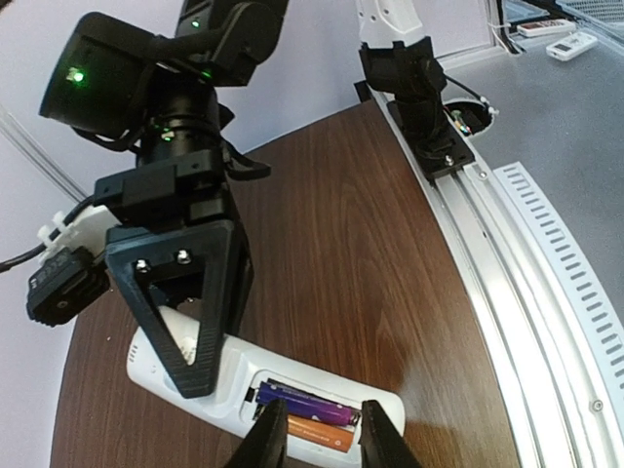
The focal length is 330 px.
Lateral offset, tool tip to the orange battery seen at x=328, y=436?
right 0.2 centimeters

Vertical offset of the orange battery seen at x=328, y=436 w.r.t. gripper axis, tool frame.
down 4.4 centimeters

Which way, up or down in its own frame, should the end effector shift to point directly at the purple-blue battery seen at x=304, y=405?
down

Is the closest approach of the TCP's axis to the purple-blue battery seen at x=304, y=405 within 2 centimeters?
no

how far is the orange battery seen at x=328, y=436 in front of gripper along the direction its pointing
1.9 centimeters

